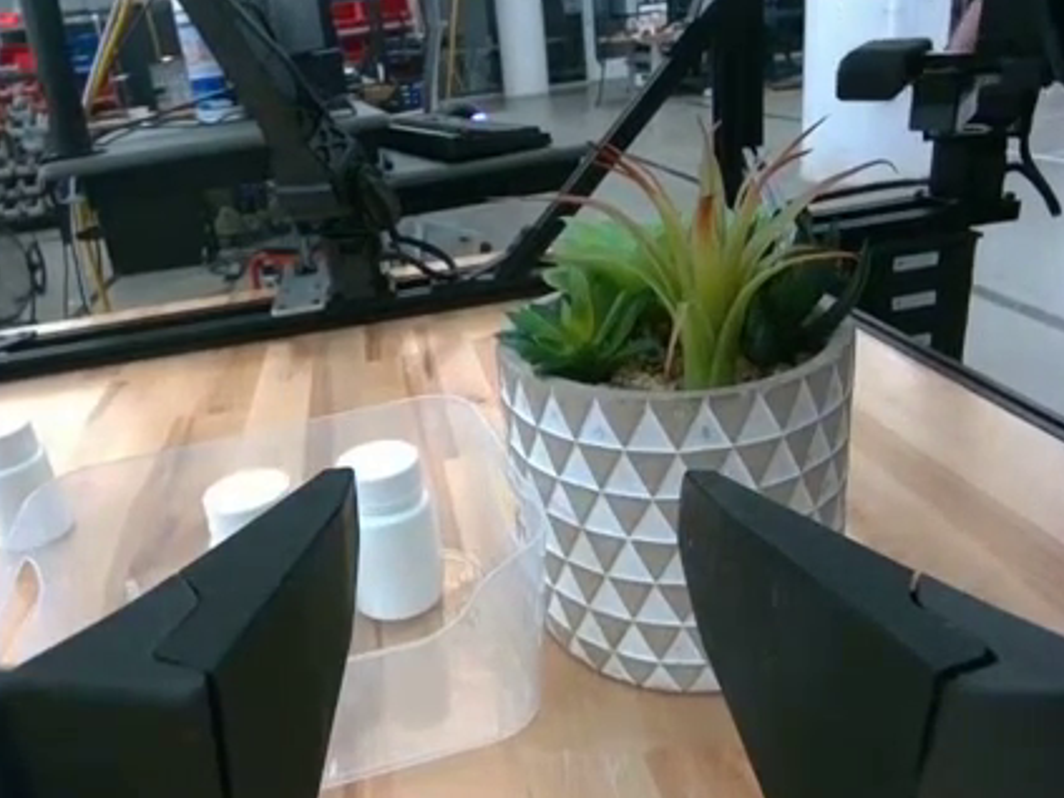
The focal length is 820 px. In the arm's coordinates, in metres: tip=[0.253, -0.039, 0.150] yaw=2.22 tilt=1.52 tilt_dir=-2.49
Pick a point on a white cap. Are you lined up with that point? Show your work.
White cap: at (381, 459)
Spot straight below the gripper: below the image
Error right in the image ≈ -0.054 m
Error up in the image ≈ 0.219 m
Image right, in the arm's axes = (cos(yaw), sin(yaw)) = (cos(2.22), sin(2.22)) = (-0.605, 0.797)
Image up, in the arm's axes = (-sin(yaw), cos(yaw)) = (-0.797, -0.605)
Move = error right · image right + error up · image up = -0.054 · (-0.605, 0.797) + 0.219 · (-0.797, -0.605) = (-0.142, -0.176) m
Target = tip + move = (0.253, -0.039) + (-0.142, -0.176) = (0.111, -0.215) m
Length of the move = √((-0.142)² + (-0.176)²) = 0.226 m
Lined up (within 0.02 m)? 0.226 ≥ 0.02, so no
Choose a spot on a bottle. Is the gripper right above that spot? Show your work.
Bottle: at (398, 560)
Spot straight below the gripper: below the image
Error right in the image ≈ -0.052 m
Error up in the image ≈ 0.206 m
Image right, in the arm's axes = (cos(yaw), sin(yaw)) = (cos(2.22), sin(2.22)) = (-0.605, 0.797)
Image up, in the arm's axes = (-sin(yaw), cos(yaw)) = (-0.797, -0.605)
Move = error right · image right + error up · image up = -0.052 · (-0.605, 0.797) + 0.206 · (-0.797, -0.605) = (-0.133, -0.166) m
Target = tip + move = (0.253, -0.039) + (-0.133, -0.166) = (0.120, -0.205) m
Length of the move = √((-0.133)² + (-0.166)²) = 0.213 m
Lined up (within 0.02 m)? 0.213 ≥ 0.02, so no
